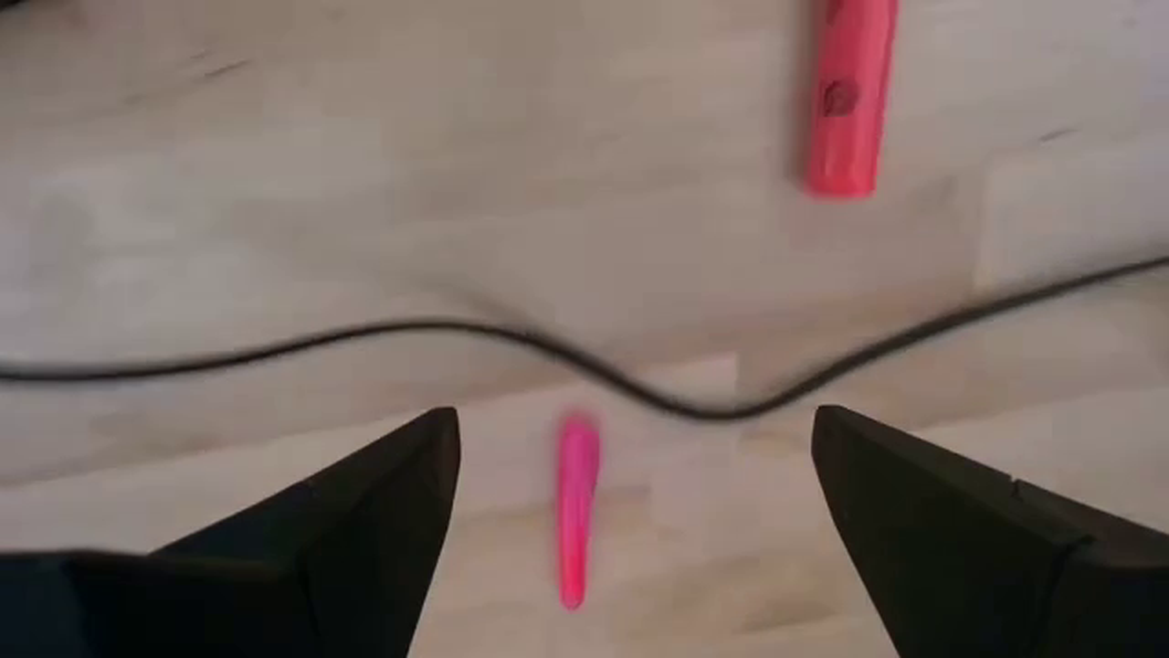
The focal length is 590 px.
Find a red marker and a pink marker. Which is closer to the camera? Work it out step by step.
Red marker: at (846, 125), depth ~ 15.1 cm
Pink marker: at (578, 430), depth ~ 20.0 cm
Comparison: 15.1 < 20.0
Closer: red marker
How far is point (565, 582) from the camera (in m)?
0.226
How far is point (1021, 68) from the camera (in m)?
0.162
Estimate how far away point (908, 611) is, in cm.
8.1
